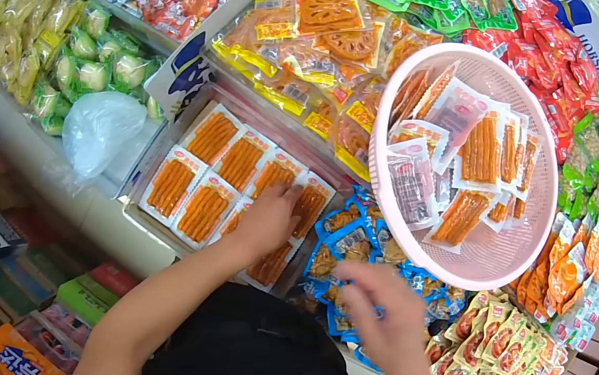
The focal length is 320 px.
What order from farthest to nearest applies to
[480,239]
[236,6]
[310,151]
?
[310,151], [480,239], [236,6]

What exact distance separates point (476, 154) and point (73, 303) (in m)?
1.134

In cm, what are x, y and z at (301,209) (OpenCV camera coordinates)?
(0.3, 3.6, 53.4)

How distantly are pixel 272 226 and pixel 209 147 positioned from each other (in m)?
0.199

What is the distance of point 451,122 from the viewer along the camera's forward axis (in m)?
0.369

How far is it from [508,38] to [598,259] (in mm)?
496

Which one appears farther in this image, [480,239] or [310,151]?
[310,151]

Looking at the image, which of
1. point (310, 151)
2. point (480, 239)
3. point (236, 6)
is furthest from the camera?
point (310, 151)

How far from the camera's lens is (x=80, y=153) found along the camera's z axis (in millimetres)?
435

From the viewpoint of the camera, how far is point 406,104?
1.203 feet

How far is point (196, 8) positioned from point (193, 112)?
0.176 m

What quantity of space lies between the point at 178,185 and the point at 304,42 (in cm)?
29.2

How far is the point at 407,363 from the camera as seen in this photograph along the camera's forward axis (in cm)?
25.0

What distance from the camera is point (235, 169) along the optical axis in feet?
1.752

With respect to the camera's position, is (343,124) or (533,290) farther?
(533,290)

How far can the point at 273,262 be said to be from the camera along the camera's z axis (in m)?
0.542

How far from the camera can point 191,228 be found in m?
0.502

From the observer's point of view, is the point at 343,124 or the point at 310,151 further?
the point at 310,151

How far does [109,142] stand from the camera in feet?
1.415

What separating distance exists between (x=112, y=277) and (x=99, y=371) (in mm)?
1086

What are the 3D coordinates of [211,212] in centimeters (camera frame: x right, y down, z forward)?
(-14.4, 3.7, 51.0)

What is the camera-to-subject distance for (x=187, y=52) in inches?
14.88

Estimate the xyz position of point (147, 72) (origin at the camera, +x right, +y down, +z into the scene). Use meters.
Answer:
(-0.242, -0.187, 0.442)
